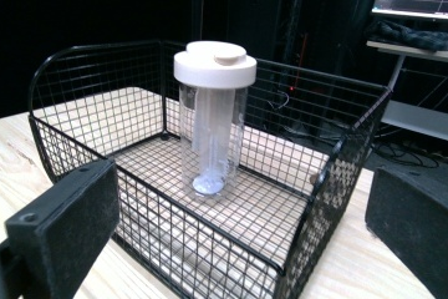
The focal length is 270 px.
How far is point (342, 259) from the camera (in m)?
0.28
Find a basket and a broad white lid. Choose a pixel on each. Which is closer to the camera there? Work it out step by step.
Basket: at (100, 123), depth ≈ 52.4 cm
Broad white lid: at (214, 65), depth ≈ 25.0 cm
Comparison: 25.0 < 52.4
Closer: broad white lid
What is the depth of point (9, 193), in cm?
33.8
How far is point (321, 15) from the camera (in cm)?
151.0
